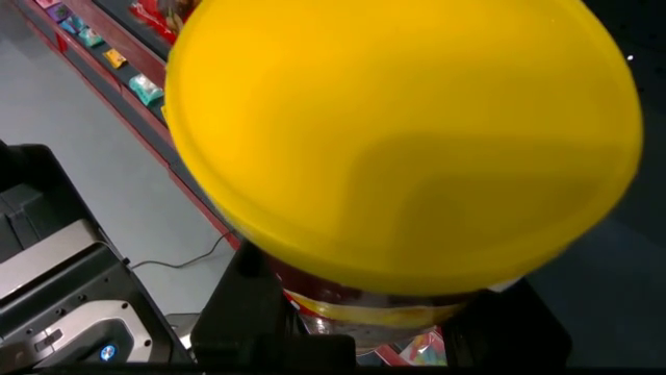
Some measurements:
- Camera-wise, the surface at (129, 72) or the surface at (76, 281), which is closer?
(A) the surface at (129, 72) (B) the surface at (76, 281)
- B
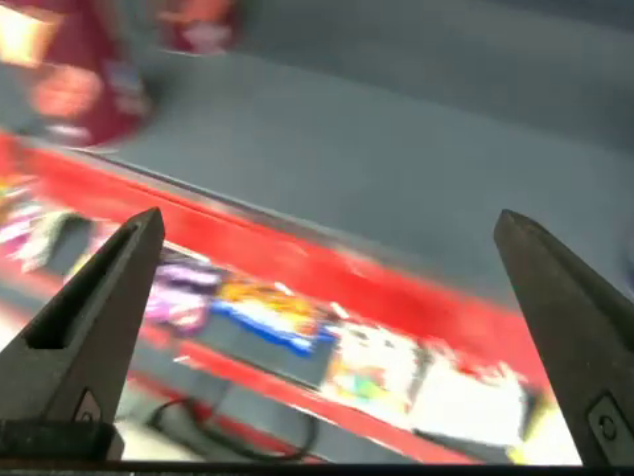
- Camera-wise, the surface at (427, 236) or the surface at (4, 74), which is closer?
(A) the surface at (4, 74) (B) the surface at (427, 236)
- B
